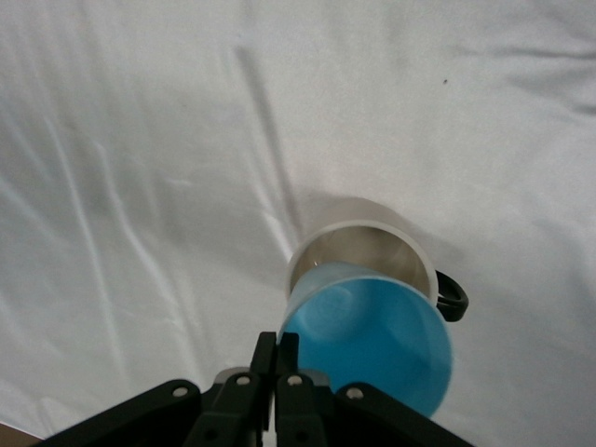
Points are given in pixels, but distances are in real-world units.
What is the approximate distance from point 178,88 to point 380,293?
0.739 feet

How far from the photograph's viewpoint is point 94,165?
32.1 centimetres

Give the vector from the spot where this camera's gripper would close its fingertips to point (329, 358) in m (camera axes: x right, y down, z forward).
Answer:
(0.028, 0.019, 0.060)

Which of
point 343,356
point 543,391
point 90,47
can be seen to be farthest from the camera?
point 543,391

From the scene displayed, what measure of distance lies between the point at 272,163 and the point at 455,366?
24.5 cm

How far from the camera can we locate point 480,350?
0.32 meters

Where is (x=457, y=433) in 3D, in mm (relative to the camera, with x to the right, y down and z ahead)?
(151, 198, 344)

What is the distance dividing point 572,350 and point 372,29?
0.31 m

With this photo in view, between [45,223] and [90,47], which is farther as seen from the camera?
[45,223]

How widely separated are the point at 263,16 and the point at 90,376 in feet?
1.31

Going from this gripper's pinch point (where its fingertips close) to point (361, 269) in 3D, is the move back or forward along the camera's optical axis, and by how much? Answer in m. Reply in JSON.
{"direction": "forward", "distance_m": 0.049}

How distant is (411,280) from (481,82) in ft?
0.52

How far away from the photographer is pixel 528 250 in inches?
11.38

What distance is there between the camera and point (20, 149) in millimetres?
327

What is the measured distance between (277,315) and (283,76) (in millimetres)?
207

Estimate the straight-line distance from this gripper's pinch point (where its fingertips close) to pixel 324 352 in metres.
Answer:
0.07

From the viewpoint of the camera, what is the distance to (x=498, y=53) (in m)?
0.26

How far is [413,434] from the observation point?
92mm

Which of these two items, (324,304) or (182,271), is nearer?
(324,304)

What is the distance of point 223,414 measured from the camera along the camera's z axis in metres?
0.09

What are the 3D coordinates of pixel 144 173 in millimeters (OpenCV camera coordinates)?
(-137, -47, 317)

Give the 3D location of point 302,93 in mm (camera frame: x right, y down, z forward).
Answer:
(1, -104, 281)

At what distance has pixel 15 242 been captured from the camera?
356 mm

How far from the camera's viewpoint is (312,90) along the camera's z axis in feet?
0.92

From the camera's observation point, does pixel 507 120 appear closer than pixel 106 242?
Yes

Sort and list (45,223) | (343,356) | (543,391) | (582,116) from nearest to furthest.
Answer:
(343,356) < (582,116) < (543,391) < (45,223)

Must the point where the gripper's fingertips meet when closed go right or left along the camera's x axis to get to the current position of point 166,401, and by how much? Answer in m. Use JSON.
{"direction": "left", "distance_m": 0.029}
